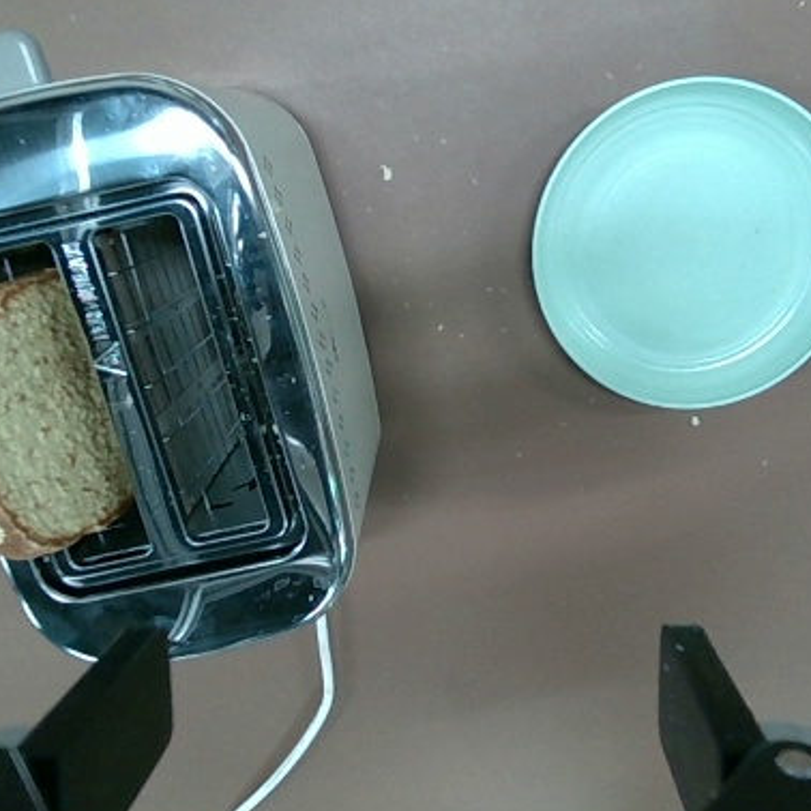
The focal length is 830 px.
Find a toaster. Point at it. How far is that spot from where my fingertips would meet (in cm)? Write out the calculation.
Where the fingertips would meet: pixel (418, 643), depth ≈ 16.4 cm
Toaster: pixel (292, 299), depth ≈ 33.6 cm
Forward = object depth − fingertip depth = 33.6 − 16.4 = 17.2 cm
Right of the fingertips ≈ -6.1 cm
Down from the fingertips ≈ -7.4 cm
Total distance = √(forward² + right² + down²) = √(17.2² + (-6.1)² + (-7.4)²) = 19.7 cm
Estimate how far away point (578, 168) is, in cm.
48.9
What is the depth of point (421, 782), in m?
0.605
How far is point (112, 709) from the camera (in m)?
0.126
